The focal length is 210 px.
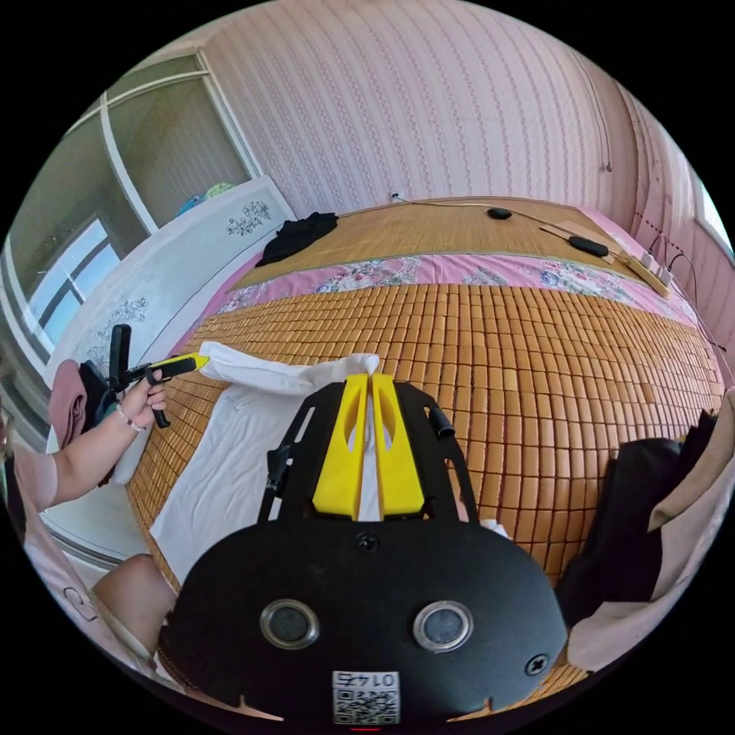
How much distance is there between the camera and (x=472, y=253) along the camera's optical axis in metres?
0.470

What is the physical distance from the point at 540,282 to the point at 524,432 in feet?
1.140

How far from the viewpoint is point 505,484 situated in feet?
0.608

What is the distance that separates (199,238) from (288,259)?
54.1 cm

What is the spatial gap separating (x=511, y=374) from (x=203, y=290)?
1261mm

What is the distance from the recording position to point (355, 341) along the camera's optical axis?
38.3 cm

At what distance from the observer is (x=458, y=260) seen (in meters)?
0.461

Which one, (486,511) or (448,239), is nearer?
(486,511)

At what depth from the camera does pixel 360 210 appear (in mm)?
1095

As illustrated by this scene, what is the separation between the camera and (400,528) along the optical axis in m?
0.047

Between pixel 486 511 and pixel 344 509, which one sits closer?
pixel 344 509

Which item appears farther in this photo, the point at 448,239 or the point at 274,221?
the point at 274,221

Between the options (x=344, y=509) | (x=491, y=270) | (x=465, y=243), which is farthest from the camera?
(x=465, y=243)

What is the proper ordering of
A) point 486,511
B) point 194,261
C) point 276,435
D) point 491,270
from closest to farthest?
point 486,511 → point 276,435 → point 491,270 → point 194,261

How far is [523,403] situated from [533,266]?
1.249 feet

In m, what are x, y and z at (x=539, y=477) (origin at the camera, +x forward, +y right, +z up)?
(0.175, 0.185, -0.110)

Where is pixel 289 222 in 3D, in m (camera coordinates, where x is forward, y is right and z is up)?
(1.053, -0.481, 0.924)

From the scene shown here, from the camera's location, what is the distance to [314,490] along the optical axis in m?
0.061

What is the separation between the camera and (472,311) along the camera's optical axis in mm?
345

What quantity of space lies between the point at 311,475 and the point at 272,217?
1614mm

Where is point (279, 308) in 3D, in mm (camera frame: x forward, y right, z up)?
(563, -257, 190)

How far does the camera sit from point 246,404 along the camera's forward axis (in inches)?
14.23

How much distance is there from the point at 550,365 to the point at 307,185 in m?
1.619
